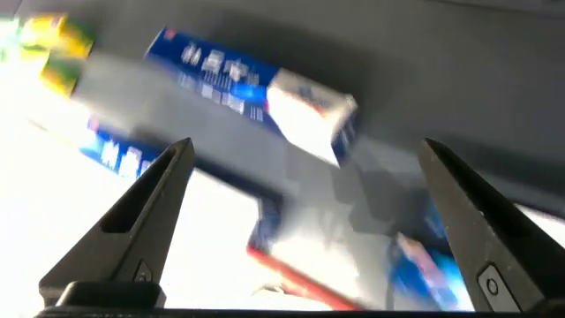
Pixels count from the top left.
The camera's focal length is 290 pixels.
closer to viewer the spot at pixel x=355, y=263 vs the spot at pixel x=98, y=276: The spot at pixel x=98, y=276.
depth at the blue box seen at x=256, y=88: 26.6 cm.
estimated 3D distance, the spot at pixel x=412, y=186 to the blue box seen at x=256, y=88: 16.1 cm.
the spot at pixel x=515, y=86 minus the spot at pixel x=80, y=265 depth: 17.3 cm.
distance to the spot at pixel x=162, y=252 minus distance to the spot at pixel x=79, y=253: 2.3 cm.
lens-to-spot at pixel x=412, y=186 distance: 24.7 cm.
3D dist the spot at pixel x=80, y=265 to the spot at pixel x=355, y=263: 21.9 cm.
